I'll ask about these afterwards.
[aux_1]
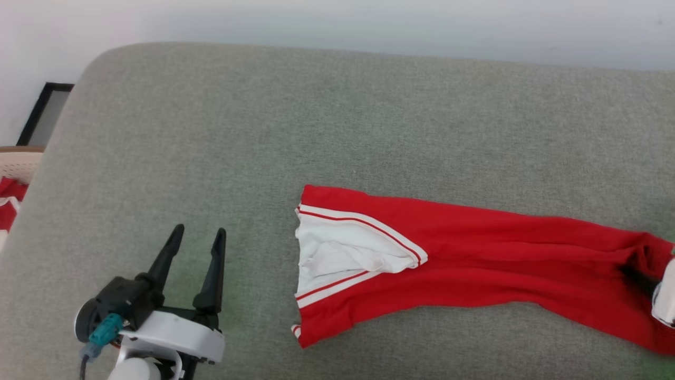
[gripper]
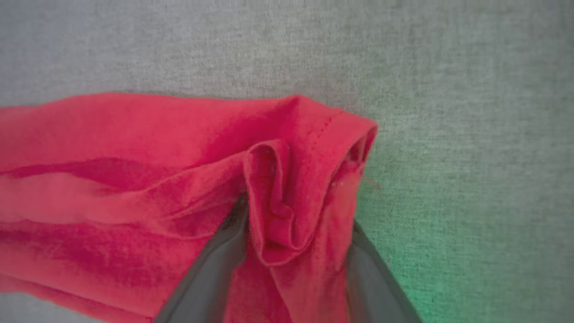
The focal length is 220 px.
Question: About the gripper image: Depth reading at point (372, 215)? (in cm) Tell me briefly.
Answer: Roughly 9 centimetres from the viewpoint.

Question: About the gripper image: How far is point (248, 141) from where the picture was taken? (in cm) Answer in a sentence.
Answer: The depth is 9 centimetres.

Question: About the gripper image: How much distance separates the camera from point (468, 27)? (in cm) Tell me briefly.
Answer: Approximately 8 centimetres.

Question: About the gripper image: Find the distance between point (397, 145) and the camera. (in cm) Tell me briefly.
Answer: Estimated at 9 centimetres.

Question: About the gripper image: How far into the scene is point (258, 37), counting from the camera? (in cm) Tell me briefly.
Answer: 10 centimetres or so.

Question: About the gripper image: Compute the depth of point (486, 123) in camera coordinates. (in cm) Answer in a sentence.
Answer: It's 8 centimetres away.

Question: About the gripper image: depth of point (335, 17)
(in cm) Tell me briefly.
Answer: Close to 9 centimetres.

